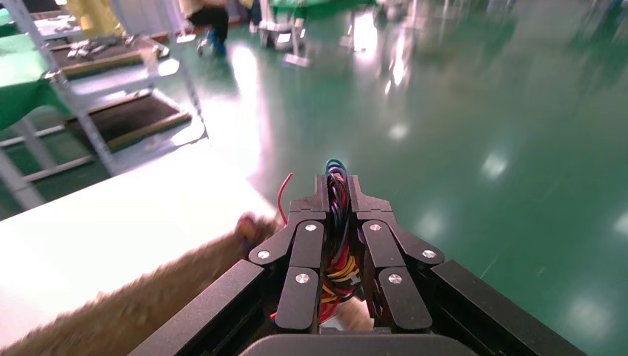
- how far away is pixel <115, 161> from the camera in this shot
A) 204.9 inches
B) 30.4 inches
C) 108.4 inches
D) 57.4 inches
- D) 57.4 inches
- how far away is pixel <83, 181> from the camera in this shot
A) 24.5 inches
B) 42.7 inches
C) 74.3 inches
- C) 74.3 inches
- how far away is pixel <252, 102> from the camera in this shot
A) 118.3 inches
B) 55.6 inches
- A) 118.3 inches
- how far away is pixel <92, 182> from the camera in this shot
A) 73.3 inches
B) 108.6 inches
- A) 73.3 inches
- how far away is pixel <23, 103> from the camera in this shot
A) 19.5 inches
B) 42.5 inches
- B) 42.5 inches
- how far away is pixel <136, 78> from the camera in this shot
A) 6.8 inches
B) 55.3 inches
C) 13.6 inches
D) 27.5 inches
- B) 55.3 inches
